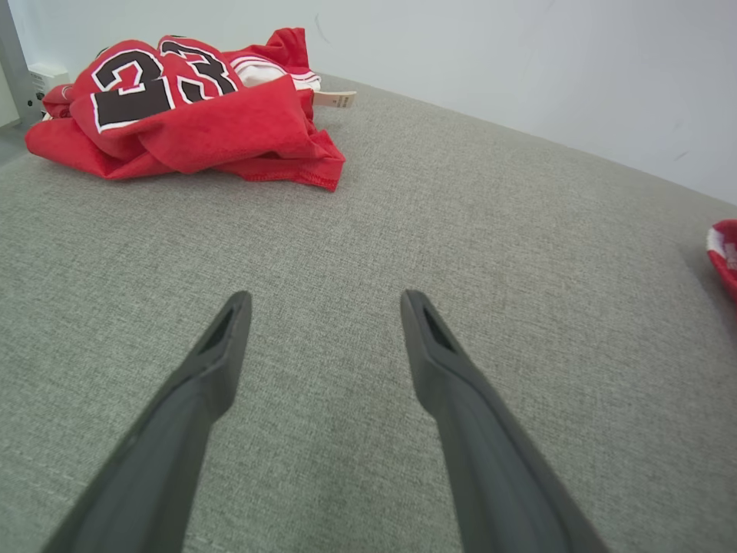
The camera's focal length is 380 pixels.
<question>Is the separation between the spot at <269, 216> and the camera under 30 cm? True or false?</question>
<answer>True.</answer>
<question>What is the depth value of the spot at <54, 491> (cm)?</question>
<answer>11.7 cm.</answer>
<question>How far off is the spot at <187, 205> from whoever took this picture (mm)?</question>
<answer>197 mm.</answer>
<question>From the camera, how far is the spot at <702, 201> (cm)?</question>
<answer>35.5 cm.</answer>
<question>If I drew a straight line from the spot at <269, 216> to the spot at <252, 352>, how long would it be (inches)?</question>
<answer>3.2 in.</answer>
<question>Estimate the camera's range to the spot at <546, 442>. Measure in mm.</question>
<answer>161 mm.</answer>
